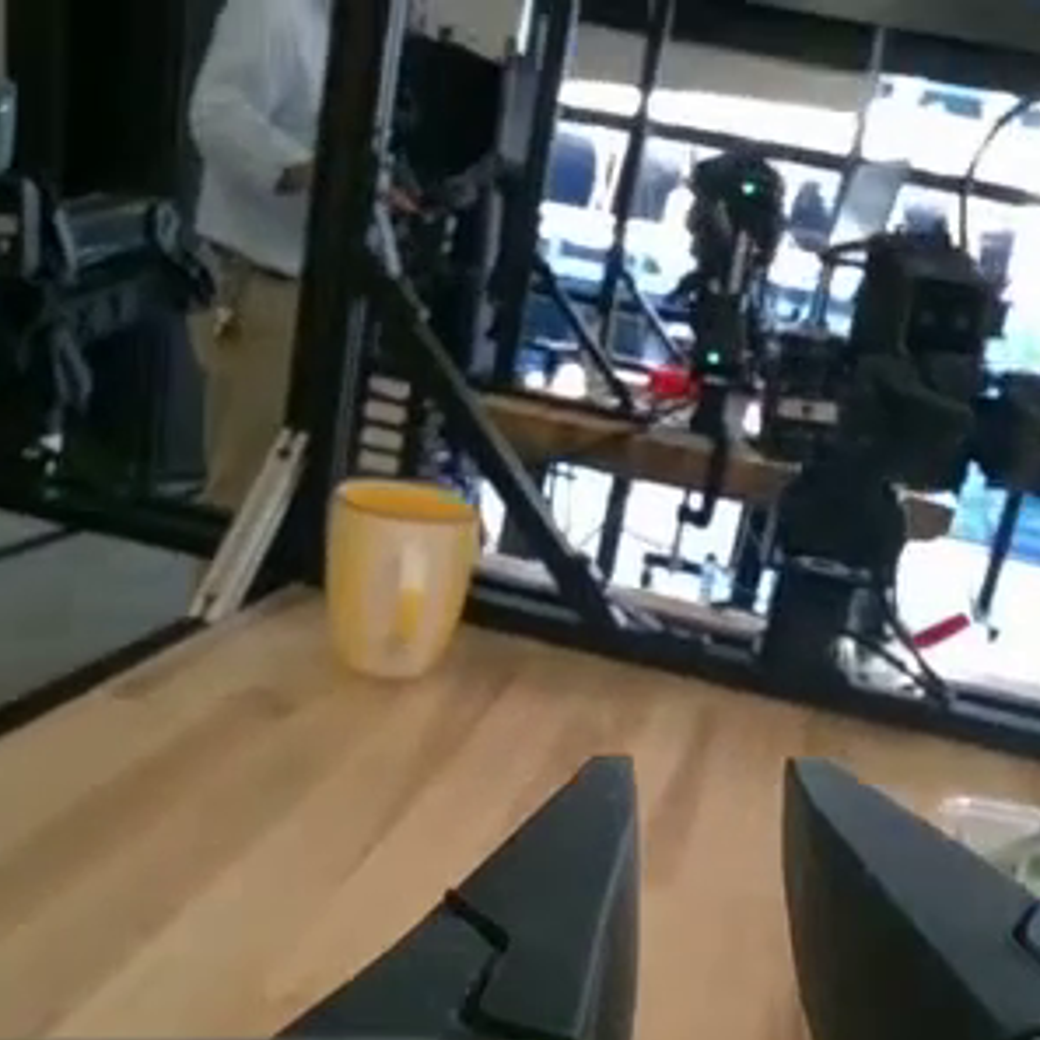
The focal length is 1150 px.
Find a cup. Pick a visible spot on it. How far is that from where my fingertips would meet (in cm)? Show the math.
Where the fingertips would meet: at (739, 818), depth ≈ 10.9 cm
Cup: at (400, 572), depth ≈ 64.0 cm
Forward = object depth - fingertip depth = 64.0 - 10.9 = 53.1 cm
Right of the fingertips ≈ -13.7 cm
Down from the fingertips ≈ -4.7 cm
Total distance = √(forward² + right² + down²) = √(53.1² + (-13.7)² + (-4.7)²) = 55.0 cm
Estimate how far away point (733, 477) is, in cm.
170.1
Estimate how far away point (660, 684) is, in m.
0.763
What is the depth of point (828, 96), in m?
3.977
